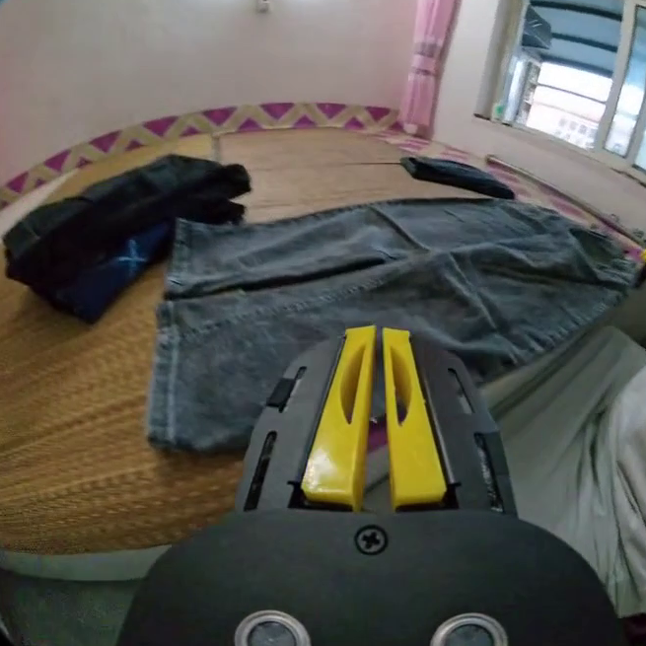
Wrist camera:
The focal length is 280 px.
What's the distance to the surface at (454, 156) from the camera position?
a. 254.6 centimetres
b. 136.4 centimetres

b.

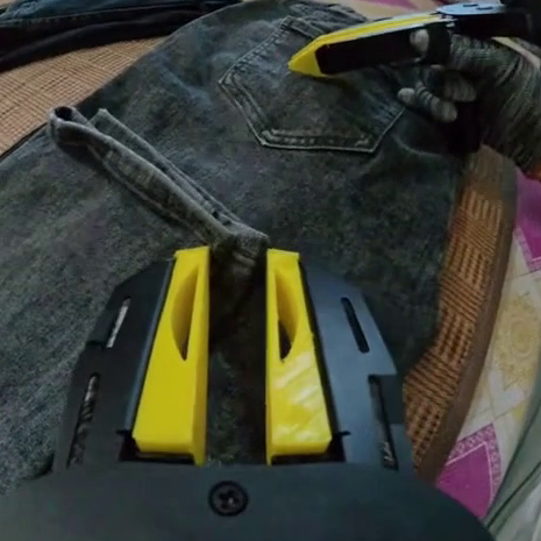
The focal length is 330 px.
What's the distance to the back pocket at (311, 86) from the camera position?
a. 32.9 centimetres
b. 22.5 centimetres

b.

